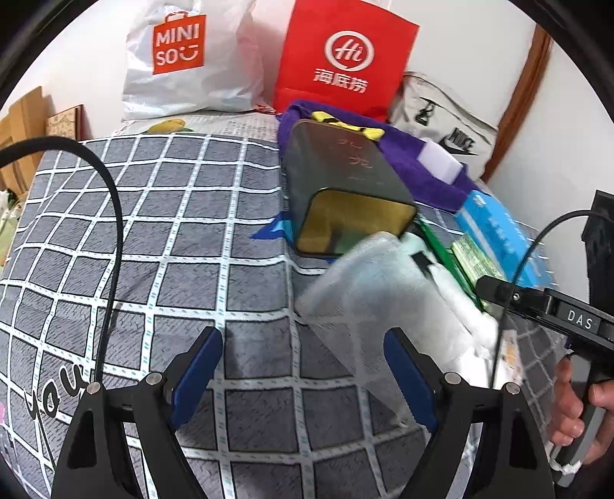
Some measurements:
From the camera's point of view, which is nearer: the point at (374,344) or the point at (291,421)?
The point at (291,421)
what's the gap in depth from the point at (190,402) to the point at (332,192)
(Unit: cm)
Around 6 centimetres
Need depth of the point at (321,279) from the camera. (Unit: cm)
Around 15 centimetres
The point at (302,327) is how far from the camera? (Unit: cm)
Around 13 centimetres
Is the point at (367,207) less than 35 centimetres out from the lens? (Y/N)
Y
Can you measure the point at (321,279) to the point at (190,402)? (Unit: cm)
Around 10 centimetres
